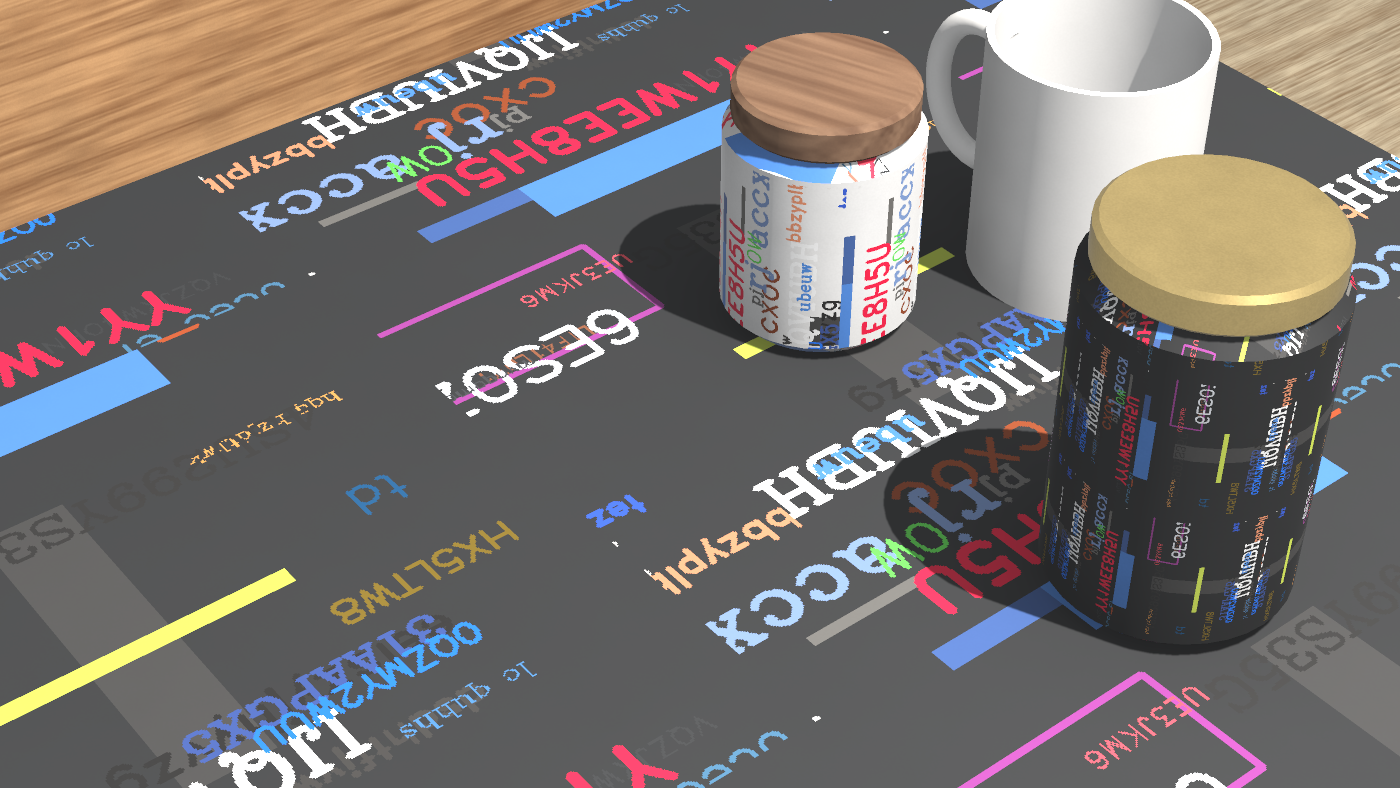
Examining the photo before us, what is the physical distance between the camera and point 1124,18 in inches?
36.34

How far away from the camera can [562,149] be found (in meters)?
1.007

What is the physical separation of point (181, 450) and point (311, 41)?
47.4cm

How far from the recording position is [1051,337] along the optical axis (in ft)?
2.979

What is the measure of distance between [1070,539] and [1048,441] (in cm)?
9.3

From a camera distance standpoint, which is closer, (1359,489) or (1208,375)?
(1208,375)

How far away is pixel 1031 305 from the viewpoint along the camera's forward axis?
0.917m

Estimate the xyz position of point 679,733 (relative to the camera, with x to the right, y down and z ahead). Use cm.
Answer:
(-0.6, 10.6, 74.8)

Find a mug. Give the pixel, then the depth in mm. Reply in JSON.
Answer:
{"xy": [1066, 129], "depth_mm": 864}

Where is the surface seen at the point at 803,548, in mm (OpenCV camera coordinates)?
(35, 53, 815)

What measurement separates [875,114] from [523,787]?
0.893ft

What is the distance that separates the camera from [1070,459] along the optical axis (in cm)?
75.8

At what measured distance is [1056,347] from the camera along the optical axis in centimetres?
90.3

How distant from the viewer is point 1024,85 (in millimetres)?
865

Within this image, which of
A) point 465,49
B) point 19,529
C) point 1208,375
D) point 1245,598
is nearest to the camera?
point 1208,375

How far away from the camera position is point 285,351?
0.898 m

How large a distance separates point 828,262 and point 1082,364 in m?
0.155

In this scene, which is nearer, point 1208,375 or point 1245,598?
point 1208,375
